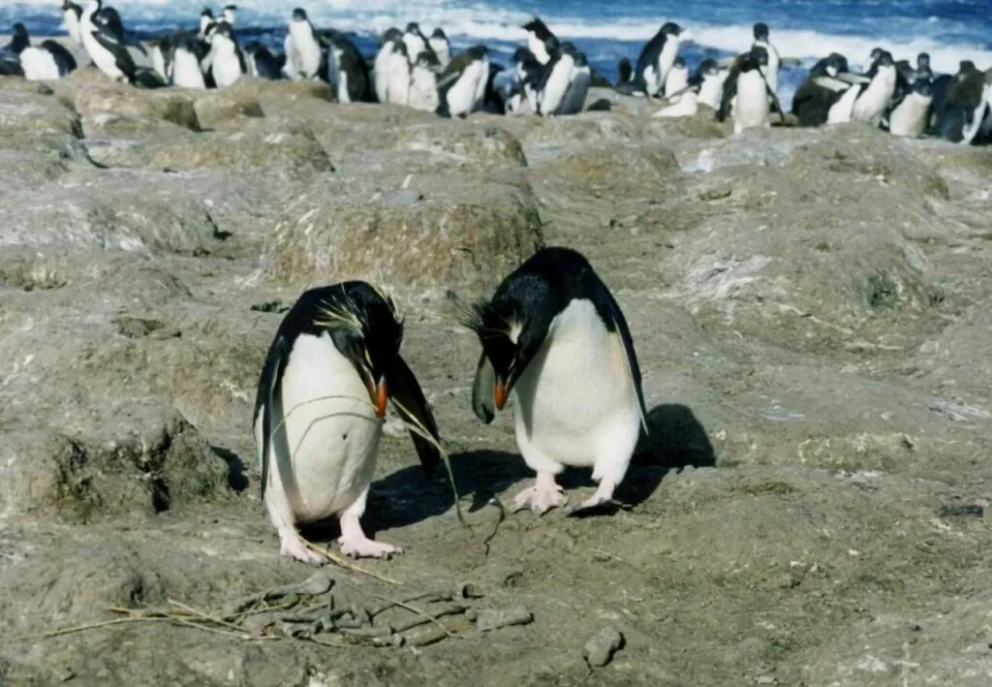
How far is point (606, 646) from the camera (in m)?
4.316
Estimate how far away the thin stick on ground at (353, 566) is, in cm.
495.3
